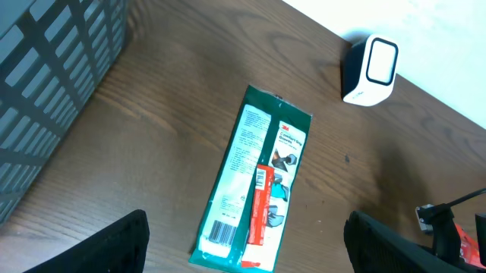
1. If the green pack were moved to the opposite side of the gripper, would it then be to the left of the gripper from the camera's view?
Yes.
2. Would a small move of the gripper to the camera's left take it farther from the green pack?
Yes.
